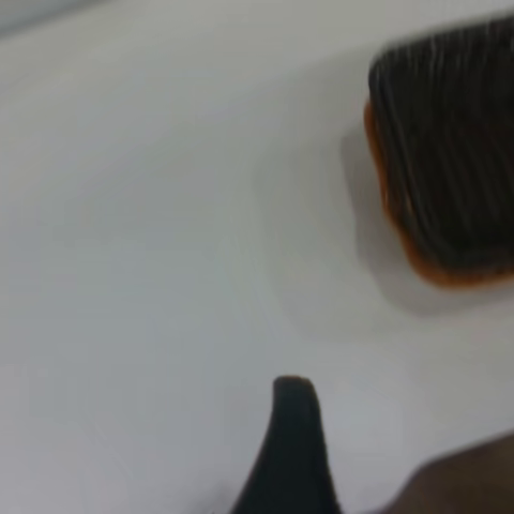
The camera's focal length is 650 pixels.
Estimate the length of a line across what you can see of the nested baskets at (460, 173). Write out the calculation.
Real span ≈ 20.7 cm
Edge pixels: (460, 27), (460, 286)
Apparent span = 286 - 27 = 259 px
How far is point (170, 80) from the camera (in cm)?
70.4
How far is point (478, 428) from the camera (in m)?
0.567
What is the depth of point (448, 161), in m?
0.599
